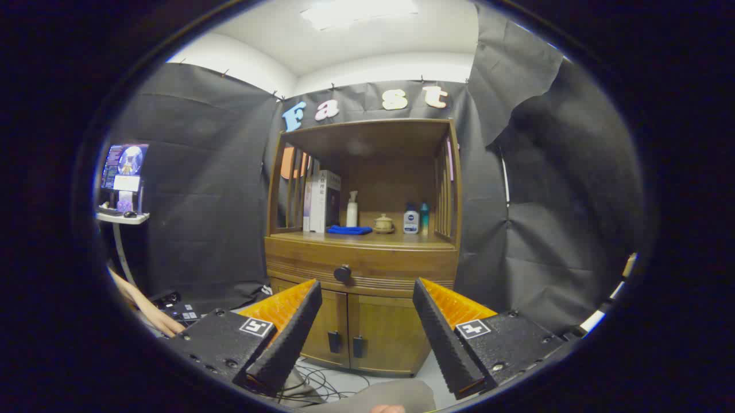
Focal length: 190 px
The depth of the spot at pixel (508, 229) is 33.6 in.
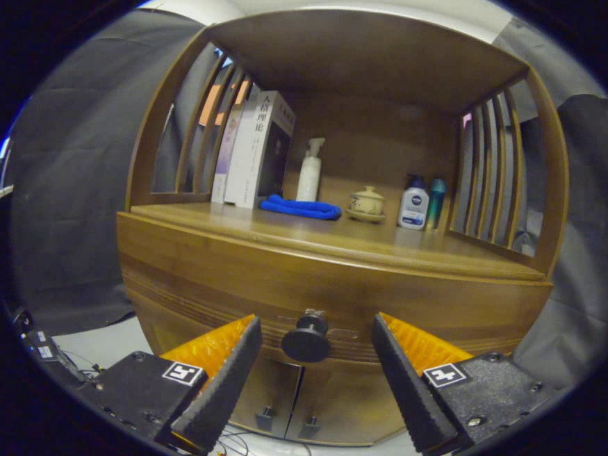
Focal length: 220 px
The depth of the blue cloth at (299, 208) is 15.2 in.
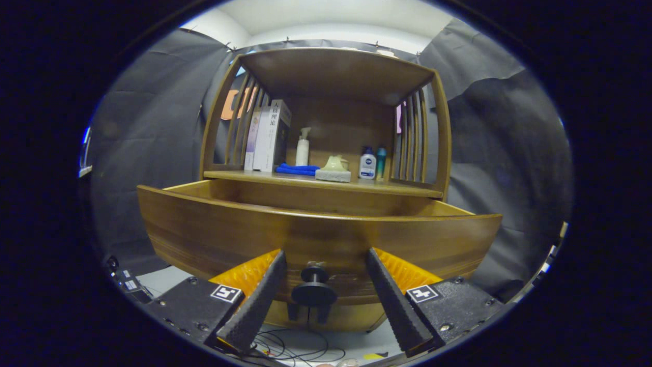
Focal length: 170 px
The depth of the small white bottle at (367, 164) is 21.8 in.
